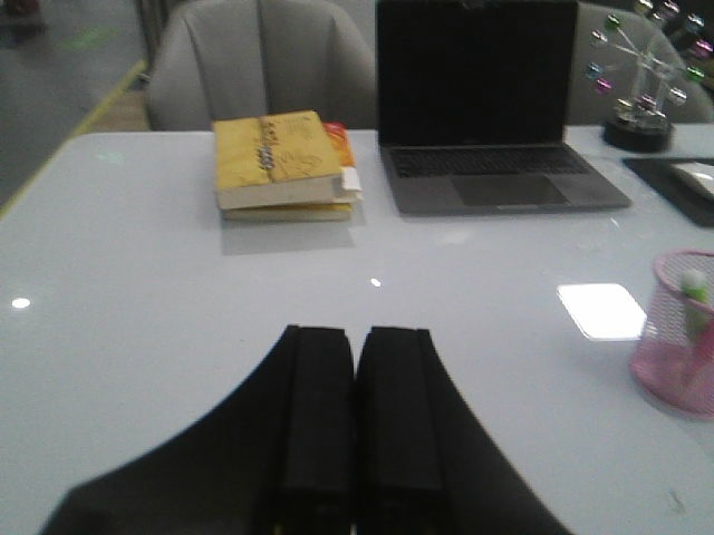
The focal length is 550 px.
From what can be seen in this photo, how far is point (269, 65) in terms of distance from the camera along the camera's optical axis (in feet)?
3.875

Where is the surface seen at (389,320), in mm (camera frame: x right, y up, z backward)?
(30, -72, -509)

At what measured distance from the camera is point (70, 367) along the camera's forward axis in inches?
18.02

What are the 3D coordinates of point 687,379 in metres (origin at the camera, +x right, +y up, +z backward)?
(0.249, -0.103, -0.416)

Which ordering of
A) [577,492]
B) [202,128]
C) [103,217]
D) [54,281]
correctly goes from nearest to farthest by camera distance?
1. [577,492]
2. [54,281]
3. [103,217]
4. [202,128]

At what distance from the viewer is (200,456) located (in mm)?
71

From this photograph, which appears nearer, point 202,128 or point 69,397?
point 69,397

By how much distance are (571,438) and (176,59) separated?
1.019 meters

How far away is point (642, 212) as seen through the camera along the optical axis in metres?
0.681

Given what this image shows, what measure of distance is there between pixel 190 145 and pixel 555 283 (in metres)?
0.593

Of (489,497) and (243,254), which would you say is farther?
(243,254)

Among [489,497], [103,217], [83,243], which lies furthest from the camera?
[103,217]

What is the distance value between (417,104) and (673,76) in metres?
0.395

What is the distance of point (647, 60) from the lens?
33.66 inches

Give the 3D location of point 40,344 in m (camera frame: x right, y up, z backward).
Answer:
(-0.277, -0.089, -0.481)

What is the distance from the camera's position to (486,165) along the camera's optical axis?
796 millimetres

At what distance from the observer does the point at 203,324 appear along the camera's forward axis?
1.647ft

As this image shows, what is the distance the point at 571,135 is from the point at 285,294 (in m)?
0.608

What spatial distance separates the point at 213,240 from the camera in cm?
63.2

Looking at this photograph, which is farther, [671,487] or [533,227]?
[533,227]

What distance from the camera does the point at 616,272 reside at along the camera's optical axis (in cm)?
57.3

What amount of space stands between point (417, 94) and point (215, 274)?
0.451 metres

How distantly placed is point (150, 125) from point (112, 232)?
51.9 centimetres
